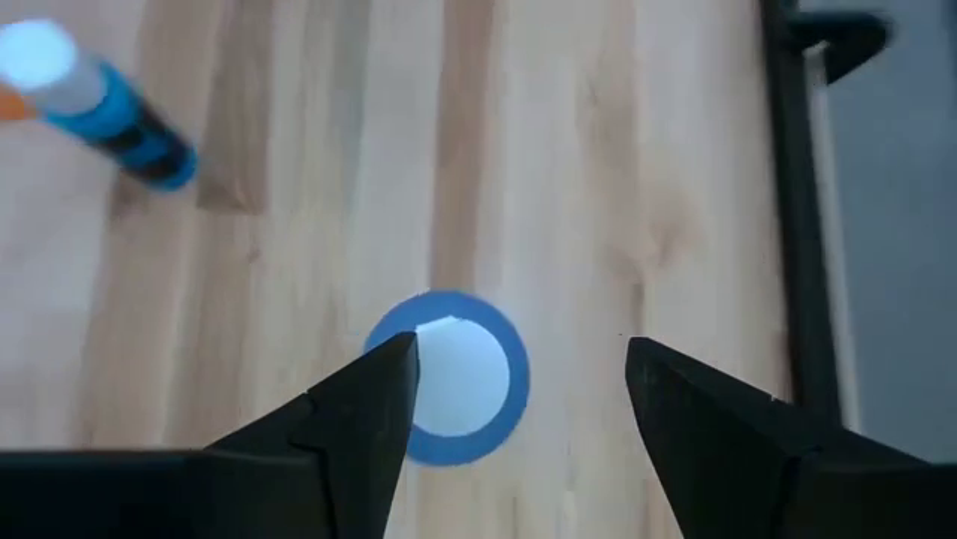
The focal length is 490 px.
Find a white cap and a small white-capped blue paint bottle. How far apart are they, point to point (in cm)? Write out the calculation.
White cap: pixel (48, 69), depth ~ 17.1 cm
Small white-capped blue paint bottle: pixel (78, 90), depth ~ 18.1 cm
Offset across the image ~ 0.5 cm
Depth offset = 18.1 - 17.1 = 1.0 cm
Straight-line distance = sqrt(offset across the image**2 + depth offset**2) = sqrt(0.5**2 + 1.0**2) = 1.1 cm
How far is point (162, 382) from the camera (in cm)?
24.9
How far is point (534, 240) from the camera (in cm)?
29.2
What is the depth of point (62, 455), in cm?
3.5
